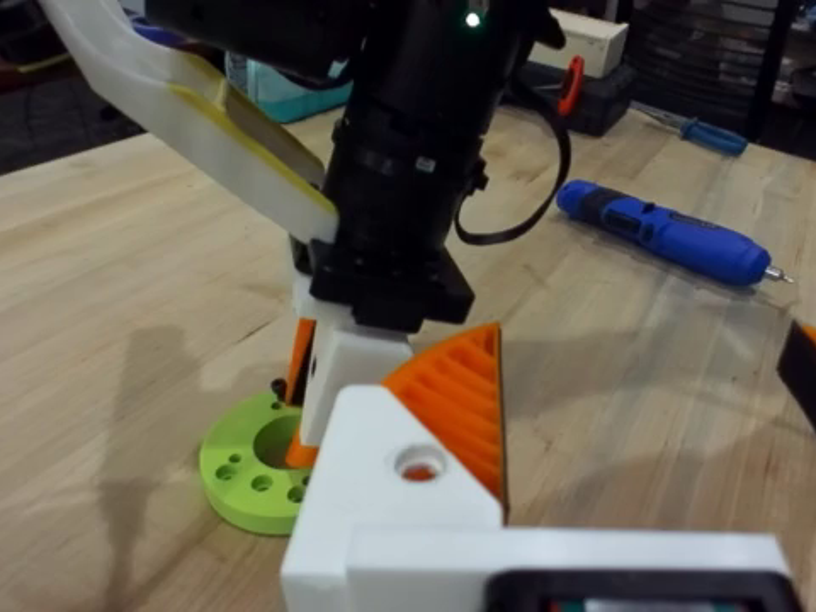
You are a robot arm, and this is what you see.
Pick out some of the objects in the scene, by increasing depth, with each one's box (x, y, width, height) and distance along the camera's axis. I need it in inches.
- blue electric screwdriver: [558, 180, 236, 106]; 21.1 in
- teal box: [224, 53, 128, 71]; 28.6 in
- black box: [520, 63, 116, 73]; 32.9 in
- blue screwdriver: [631, 102, 117, 54]; 34.4 in
- white box: [529, 8, 98, 70]; 34.6 in

